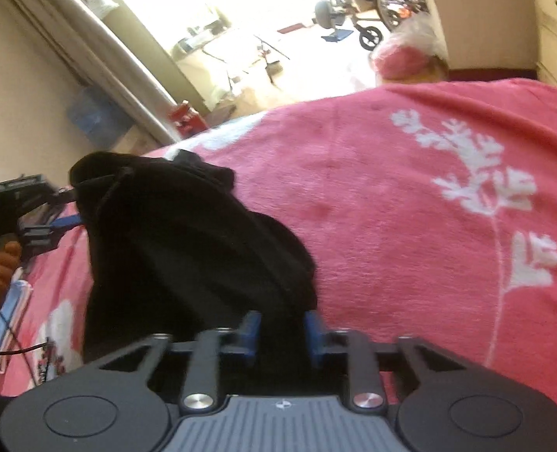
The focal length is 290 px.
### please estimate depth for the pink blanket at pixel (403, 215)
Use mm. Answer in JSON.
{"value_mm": 178}

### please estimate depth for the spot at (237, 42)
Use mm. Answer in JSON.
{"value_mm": 2079}

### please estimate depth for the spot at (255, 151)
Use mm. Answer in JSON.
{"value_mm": 308}

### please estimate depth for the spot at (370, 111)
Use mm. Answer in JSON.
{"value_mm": 259}

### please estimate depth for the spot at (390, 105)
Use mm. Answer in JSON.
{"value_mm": 251}

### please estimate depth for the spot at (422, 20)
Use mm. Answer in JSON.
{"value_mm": 982}

